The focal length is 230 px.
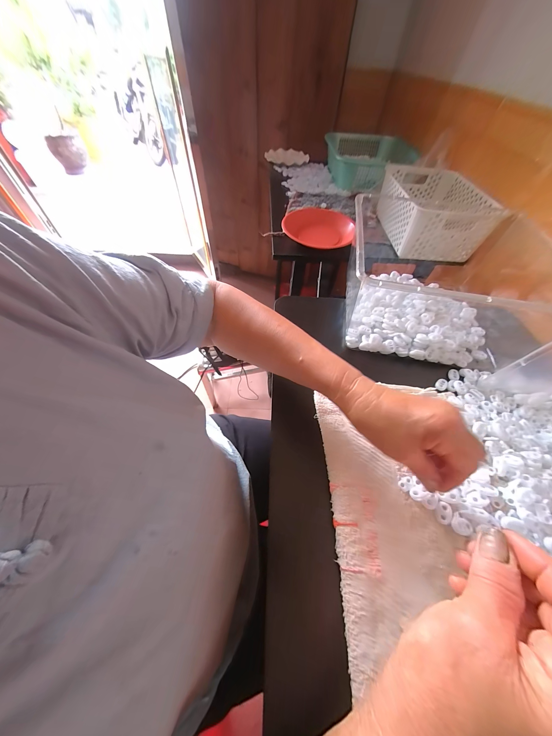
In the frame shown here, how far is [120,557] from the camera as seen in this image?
0.146 metres

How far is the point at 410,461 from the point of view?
20.7cm

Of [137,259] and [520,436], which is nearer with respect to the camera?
[137,259]

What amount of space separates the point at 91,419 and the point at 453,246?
73.3 cm

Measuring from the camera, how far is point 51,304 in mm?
158

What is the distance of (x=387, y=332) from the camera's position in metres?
0.402

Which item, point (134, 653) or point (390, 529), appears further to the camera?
point (390, 529)

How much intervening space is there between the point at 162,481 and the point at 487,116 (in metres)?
1.033

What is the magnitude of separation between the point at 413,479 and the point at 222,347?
0.291 metres

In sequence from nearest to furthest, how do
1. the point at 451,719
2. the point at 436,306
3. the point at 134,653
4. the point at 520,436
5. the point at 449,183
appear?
the point at 451,719
the point at 134,653
the point at 520,436
the point at 436,306
the point at 449,183

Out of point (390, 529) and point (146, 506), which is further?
point (390, 529)

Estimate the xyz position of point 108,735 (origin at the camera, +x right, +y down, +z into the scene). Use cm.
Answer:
(-8.4, 18.5, 11.7)

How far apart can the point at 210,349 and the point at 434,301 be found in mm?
731

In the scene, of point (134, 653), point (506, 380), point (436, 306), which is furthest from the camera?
point (436, 306)

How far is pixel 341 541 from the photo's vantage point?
23.5 cm

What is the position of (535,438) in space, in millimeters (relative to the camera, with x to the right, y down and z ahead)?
(335, 91, 300)

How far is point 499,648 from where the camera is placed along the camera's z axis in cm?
11.1

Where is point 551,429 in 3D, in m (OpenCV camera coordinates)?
(0.370, 0.083, 0.312)

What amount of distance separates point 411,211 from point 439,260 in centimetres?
14.8

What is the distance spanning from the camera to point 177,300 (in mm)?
246

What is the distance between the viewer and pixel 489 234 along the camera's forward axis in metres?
0.509

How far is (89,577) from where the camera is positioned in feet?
0.435

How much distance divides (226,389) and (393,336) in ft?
2.941
